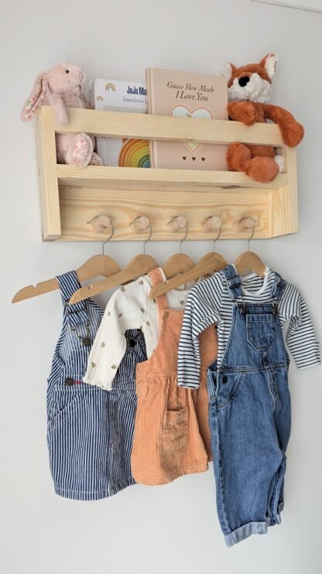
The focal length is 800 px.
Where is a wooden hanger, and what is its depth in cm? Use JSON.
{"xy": [81, 272], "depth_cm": 146.5}
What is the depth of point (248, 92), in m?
1.53
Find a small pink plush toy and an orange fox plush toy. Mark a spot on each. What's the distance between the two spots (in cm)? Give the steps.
Small pink plush toy: pixel (62, 98), depth ≈ 141.4 cm
Orange fox plush toy: pixel (253, 111), depth ≈ 147.9 cm
Difference across the image ≈ 34.6 cm
Depth difference = 147.9 - 141.4 = 6.5 cm
Straight-line distance = √(difference across the image² + depth difference²) = √(34.6² + 6.5²) = 35.2 cm
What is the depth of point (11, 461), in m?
1.47
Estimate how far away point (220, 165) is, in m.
1.52
